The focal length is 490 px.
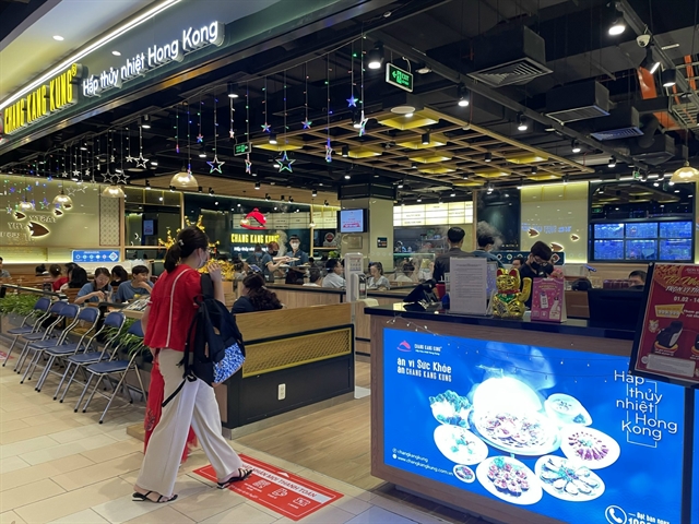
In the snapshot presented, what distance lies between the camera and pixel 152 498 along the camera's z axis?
3.09 meters

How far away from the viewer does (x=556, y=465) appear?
2.46 m

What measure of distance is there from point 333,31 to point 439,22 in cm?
133

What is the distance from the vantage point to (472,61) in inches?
248

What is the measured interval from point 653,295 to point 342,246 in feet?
36.3

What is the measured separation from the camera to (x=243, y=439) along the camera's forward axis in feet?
13.5

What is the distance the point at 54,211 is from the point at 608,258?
15122 millimetres

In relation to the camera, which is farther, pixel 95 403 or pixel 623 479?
pixel 95 403

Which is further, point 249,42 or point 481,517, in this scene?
point 249,42

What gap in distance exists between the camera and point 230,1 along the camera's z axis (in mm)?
4145

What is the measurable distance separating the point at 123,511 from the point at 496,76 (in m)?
4.62

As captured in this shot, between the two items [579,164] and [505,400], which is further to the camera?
[579,164]

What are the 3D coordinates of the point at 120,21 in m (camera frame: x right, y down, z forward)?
(-2.32, -2.44, 5.01)

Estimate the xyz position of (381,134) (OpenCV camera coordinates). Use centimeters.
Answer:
(50, -196, 761)

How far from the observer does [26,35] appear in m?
5.41

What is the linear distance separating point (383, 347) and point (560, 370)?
1126 mm

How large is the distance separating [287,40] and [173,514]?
11.4ft

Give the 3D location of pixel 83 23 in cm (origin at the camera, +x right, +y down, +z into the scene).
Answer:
(-276, -248, 512)

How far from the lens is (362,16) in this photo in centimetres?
463

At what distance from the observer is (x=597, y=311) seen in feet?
8.42

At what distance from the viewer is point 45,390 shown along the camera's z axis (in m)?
5.75

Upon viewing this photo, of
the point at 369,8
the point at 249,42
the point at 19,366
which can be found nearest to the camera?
the point at 369,8

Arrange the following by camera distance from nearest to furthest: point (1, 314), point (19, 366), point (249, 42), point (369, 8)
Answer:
1. point (369, 8)
2. point (249, 42)
3. point (19, 366)
4. point (1, 314)
